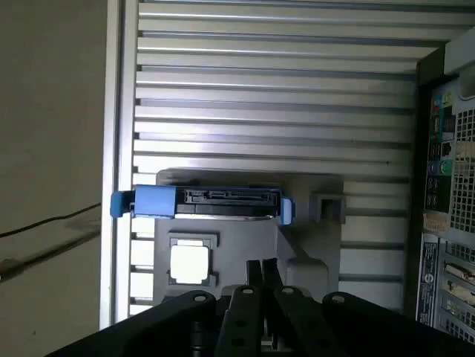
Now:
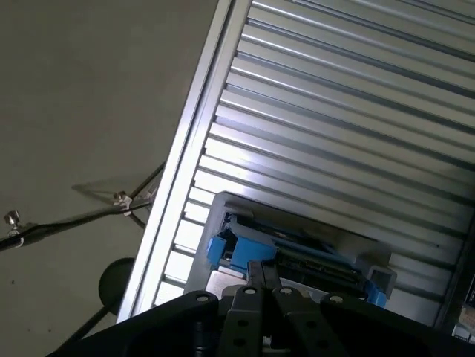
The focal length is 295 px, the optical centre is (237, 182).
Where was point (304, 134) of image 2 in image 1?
[229, 92]
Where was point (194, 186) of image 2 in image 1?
[136, 172]
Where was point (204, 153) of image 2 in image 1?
[137, 138]
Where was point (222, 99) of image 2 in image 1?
[138, 81]
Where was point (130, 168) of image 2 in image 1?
hidden
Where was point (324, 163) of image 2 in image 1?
[256, 114]
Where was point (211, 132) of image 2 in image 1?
[137, 115]
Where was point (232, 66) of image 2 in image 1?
[141, 46]
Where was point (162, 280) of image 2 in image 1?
[134, 271]
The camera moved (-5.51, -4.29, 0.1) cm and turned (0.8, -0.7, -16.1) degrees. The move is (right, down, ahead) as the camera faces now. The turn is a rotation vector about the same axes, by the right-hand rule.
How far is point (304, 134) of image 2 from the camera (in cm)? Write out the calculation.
Match in image 1: (229, 92)
Lens distortion: small
With the camera's turn undone = (229, 92) rotated by (-0.8, 0.7, 16.1) degrees = (257, 98)
Disparity in x = 257 - 304 = -47 px
Pixels from centre = 257 - 237 = 20 px
Depth = (focal length * move right - pixels from centre * move ahead) / disparity = (295 * (-5.51) - 20 * 0.1) / (-47) = (-1625.45 - 2) / (-47) = -1627.45 / (-47) = 34.6 cm
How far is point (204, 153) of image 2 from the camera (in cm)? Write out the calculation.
Match in image 1: (137, 138)
Lens distortion: small
With the camera's turn undone = (137, 138) rotated by (-0.8, 0.7, 16.1) degrees = (157, 117)
Disparity in x = 157 - 204 = -47 px
Pixels from centre = 157 - 237 = -80 px
Depth = (focal length * move right - pixels from centre * move ahead) / disparity = (295 * (-5.51) - (-80) * 0.1) / (-47) = (-1625.45 - (-8)) / (-47) = -1617.45 / (-47) = 34.4 cm
